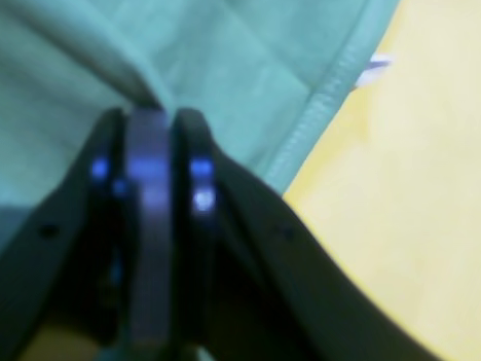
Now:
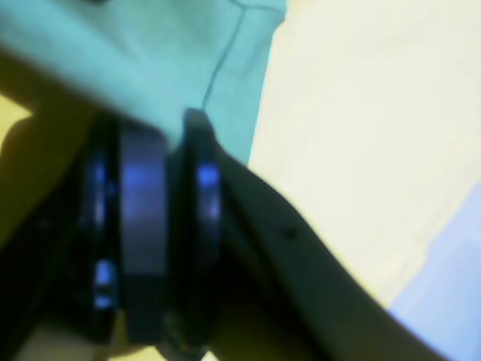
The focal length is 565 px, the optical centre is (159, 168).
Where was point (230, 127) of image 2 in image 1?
hidden
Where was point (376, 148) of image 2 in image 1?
[467, 278]
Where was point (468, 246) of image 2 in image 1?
out of view
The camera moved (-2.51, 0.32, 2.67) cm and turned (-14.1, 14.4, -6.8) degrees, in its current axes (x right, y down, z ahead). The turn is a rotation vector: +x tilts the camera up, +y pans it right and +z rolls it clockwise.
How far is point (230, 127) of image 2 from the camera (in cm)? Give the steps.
Same point in image 1: hidden, so can't triangulate
Estimated depth ~ 14.9 cm
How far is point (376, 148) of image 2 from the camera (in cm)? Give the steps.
Same point in image 1: (467, 278)
Lens distortion: small
Without the rotation = (467, 278) rotated by (14.1, -14.4, 6.8) degrees = (292, 157)
Shift in x = 292 - 376 = -84 px
Pixels from centre = 292 - 159 = 133 px
Depth = (focal length * move right - pixels from centre * move ahead) / shift = (565 * (-2.51) - 133 * 2.67) / (-84) = (-1418.15 - 355.11) / (-84) = -1773.26 / (-84) = 21.1 cm
